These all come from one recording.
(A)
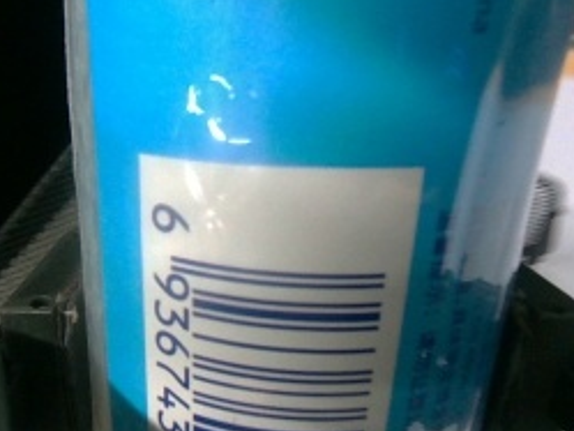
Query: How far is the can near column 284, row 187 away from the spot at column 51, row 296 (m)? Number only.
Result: 0.043
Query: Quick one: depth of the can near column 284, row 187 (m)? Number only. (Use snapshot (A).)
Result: 0.052
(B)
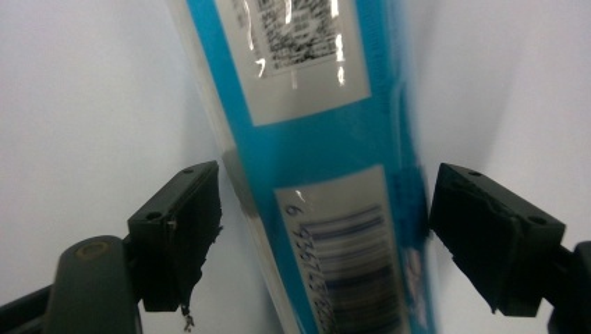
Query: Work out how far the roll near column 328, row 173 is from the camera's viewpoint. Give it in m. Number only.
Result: 0.069
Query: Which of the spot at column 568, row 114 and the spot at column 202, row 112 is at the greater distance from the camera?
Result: spot at column 568, row 114
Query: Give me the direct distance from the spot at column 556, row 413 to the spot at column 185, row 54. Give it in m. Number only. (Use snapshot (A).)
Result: 0.076
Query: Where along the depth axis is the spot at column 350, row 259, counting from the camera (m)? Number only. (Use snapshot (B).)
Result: 0.068
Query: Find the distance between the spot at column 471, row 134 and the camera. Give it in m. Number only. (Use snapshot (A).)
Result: 0.055
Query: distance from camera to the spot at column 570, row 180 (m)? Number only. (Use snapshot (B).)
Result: 0.164
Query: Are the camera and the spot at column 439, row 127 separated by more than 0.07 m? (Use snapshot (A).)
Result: Nope.
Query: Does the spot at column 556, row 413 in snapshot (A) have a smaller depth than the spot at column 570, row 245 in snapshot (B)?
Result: Yep.
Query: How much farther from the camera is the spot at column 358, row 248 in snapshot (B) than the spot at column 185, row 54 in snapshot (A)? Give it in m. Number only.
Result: 0.023
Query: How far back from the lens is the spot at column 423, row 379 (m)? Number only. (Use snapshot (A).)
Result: 0.063
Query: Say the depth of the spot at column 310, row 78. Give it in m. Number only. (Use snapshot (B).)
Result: 0.063
